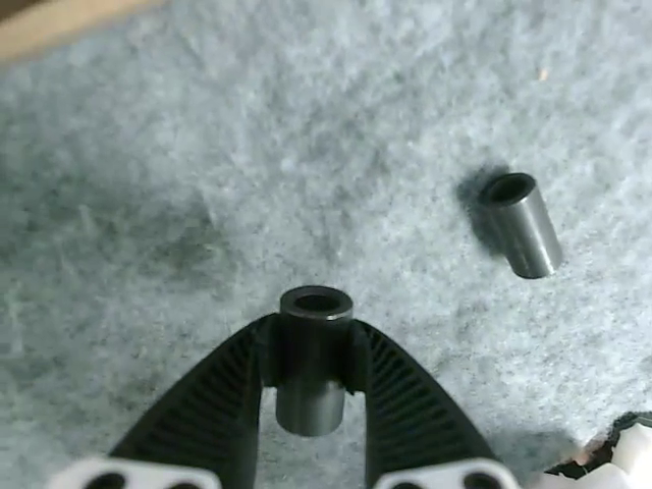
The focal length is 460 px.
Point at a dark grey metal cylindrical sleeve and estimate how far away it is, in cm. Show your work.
Position in the image: (512, 201)
Opposite edges: (501, 175), (545, 275)
Apparent size = sqrt((545 - 501)^2 + (275 - 175)^2) = 109 px
True size ≈ 3.7 cm
Depth = focal length * true size / apparent size = 460 * 3.7 / 109 = 15.6 cm
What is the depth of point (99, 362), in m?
0.174
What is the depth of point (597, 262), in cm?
17.8
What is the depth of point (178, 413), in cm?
8.7
